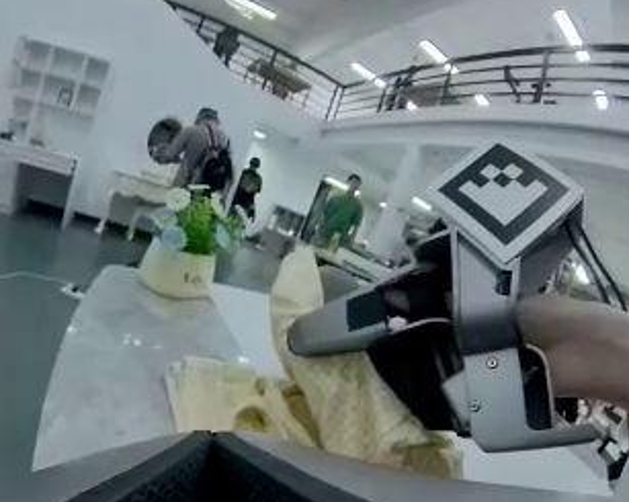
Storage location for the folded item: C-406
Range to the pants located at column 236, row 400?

Looks like 0.26 meters.

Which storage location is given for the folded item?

Location C-406

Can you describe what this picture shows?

A gripper device is over a white table with a yellow cloth and a potted plant on it, in a large white room with people in the background and a railed upper level.

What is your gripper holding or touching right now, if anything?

The gripper is touching a yellow cloth.

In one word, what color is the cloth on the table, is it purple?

Yellow

